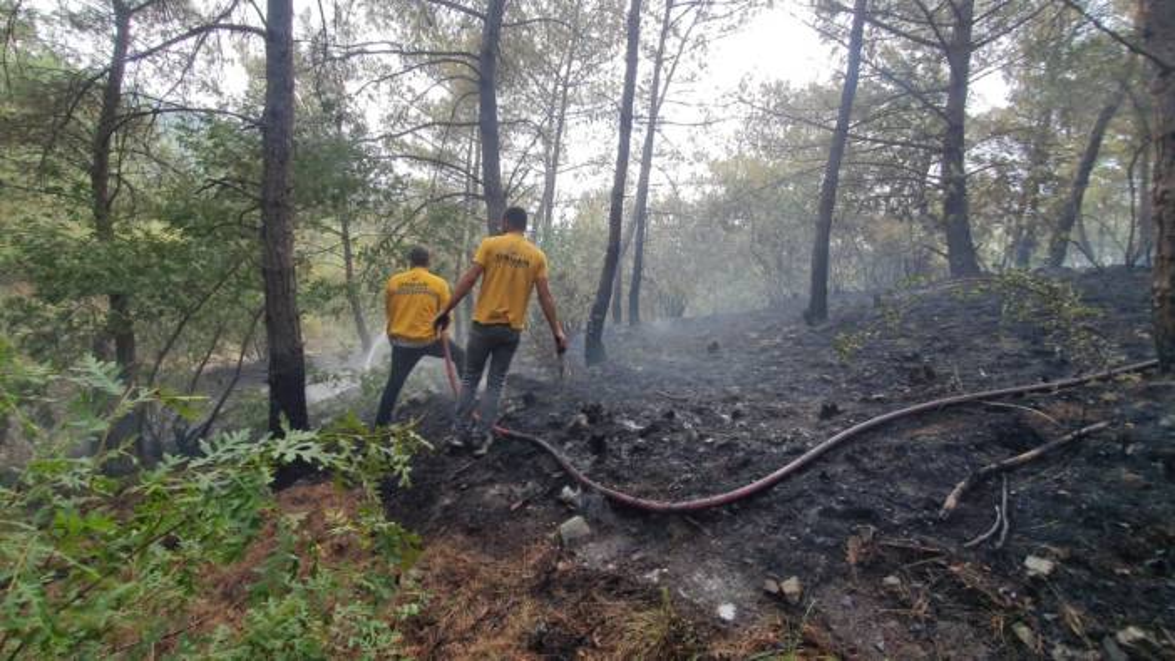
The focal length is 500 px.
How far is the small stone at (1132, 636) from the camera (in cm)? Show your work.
Edge pixels: (1116, 640), (1145, 630)
Physical size ~ 11.7 cm
Size in the image = sqrt((1145 - 1116)**2 + (640 - 630)**2) = 31 px
Distance = focal length * physical size / size in the image = 500 * 11.7 / 31 = 188.7 cm
